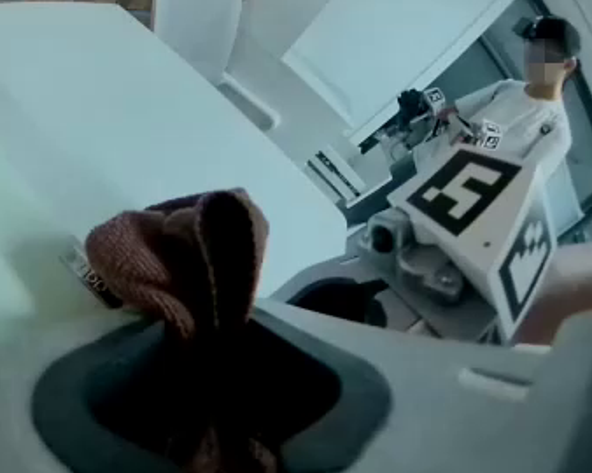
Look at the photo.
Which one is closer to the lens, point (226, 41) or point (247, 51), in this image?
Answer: Point (226, 41)
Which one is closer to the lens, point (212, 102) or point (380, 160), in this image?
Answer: Point (212, 102)
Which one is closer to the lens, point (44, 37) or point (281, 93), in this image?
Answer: Point (44, 37)
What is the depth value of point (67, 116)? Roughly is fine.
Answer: 0.16 metres
